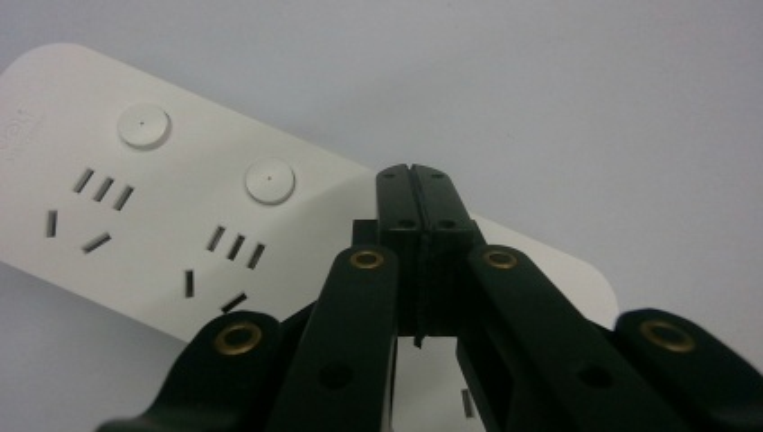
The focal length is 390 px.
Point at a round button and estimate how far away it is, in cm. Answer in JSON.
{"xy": [270, 180], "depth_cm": 12.0}
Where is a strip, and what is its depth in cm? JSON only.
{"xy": [162, 224], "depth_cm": 11.4}
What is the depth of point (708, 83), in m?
0.194
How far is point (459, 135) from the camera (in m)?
0.170
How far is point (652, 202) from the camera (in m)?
0.171
